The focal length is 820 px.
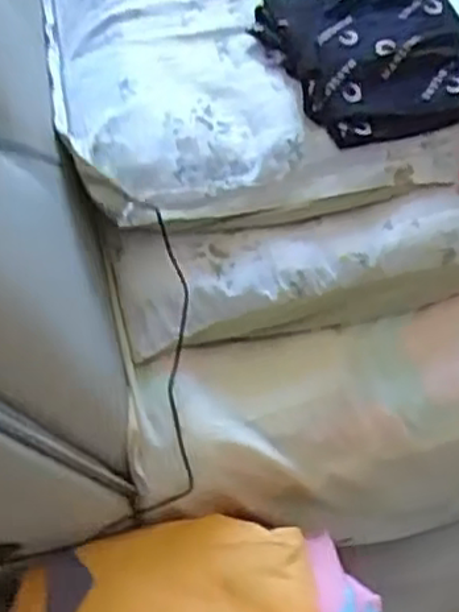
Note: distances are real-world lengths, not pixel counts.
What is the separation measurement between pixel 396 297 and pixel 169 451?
0.274 metres

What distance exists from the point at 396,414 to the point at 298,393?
10.4 cm

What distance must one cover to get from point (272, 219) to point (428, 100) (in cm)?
19.5

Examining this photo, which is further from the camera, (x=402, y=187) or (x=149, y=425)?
(x=402, y=187)

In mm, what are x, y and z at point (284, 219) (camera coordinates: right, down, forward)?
(55, -82, 814)

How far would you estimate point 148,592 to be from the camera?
75.2cm

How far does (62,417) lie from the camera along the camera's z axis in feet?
2.177

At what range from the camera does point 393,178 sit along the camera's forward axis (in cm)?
82.2

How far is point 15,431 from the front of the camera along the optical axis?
1.970 ft

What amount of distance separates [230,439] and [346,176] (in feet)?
0.922

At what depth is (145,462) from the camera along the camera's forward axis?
2.466ft

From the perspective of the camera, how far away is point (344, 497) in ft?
2.838

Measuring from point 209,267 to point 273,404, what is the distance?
0.145 m

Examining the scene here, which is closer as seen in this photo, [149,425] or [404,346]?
[149,425]

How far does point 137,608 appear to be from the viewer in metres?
0.746

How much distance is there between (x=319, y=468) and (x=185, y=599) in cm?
18.0

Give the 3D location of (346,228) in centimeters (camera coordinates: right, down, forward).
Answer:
(11.6, -7.5, 81.6)

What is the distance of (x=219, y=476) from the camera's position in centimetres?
79.3

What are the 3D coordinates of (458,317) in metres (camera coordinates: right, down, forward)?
(0.237, 0.011, 0.832)

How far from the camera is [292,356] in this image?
810 mm
